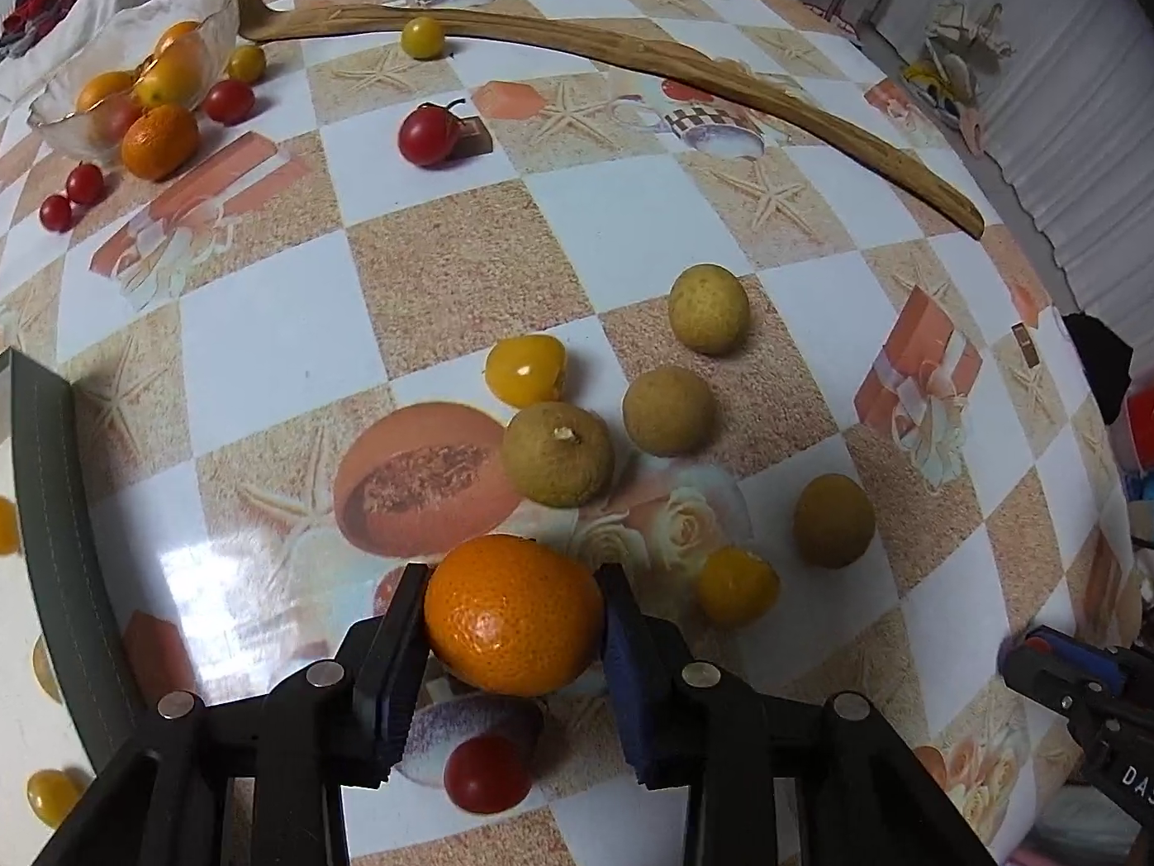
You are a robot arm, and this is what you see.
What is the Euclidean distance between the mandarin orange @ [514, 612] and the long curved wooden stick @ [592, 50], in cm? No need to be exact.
25 centimetres

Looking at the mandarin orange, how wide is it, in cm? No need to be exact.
4 centimetres

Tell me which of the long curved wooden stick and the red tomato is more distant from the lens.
The long curved wooden stick

